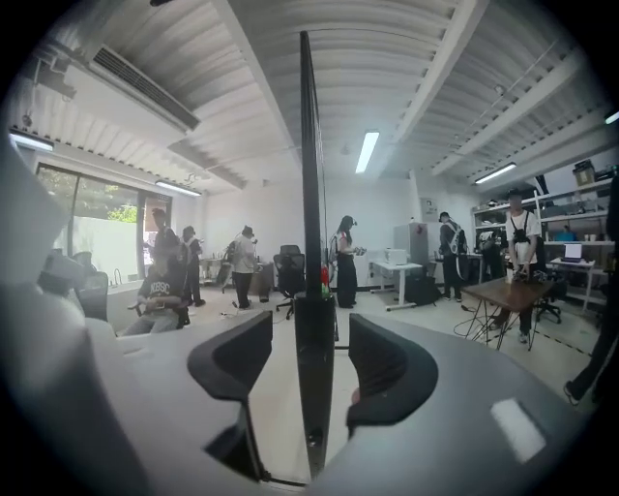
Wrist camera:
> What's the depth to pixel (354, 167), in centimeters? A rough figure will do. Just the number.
294
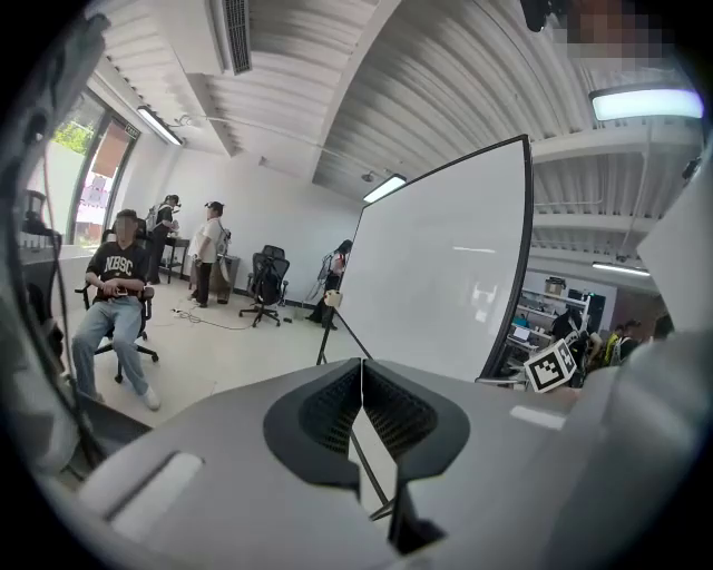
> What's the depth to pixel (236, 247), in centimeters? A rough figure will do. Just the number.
282
